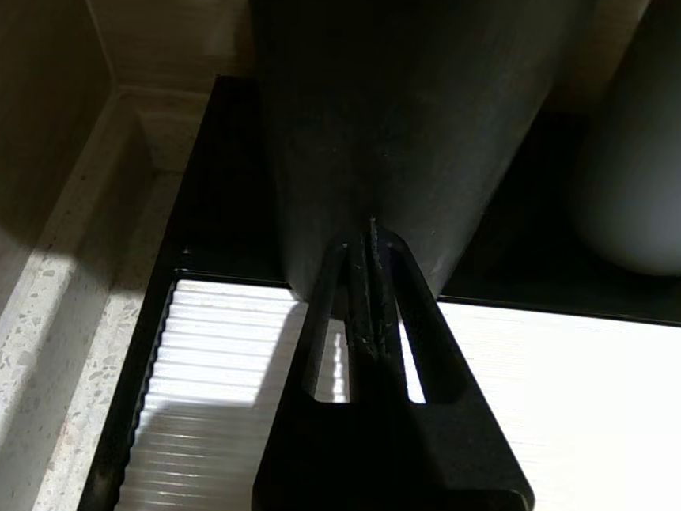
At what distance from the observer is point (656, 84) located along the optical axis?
0.490 feet

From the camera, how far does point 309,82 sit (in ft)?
0.299

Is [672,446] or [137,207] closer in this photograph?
[672,446]

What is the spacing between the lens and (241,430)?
0.142 meters

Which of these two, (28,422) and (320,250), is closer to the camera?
(320,250)

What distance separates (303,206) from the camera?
12.0 cm

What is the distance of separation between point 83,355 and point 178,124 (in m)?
0.122

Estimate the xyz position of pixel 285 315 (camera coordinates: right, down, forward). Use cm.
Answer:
(-1.8, 1.9, 16.3)

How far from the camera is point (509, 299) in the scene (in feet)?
0.570

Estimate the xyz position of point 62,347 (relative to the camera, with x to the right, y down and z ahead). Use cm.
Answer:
(-10.8, 3.6, 19.3)

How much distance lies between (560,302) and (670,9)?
8.9cm

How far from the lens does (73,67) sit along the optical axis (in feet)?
0.696

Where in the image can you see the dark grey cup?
(402,121)

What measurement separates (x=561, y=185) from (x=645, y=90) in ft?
0.182

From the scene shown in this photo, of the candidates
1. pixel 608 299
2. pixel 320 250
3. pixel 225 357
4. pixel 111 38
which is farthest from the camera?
pixel 111 38

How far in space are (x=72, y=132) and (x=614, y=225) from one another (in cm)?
21.7

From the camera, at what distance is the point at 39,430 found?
0.592 feet

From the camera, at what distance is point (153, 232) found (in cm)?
25.8
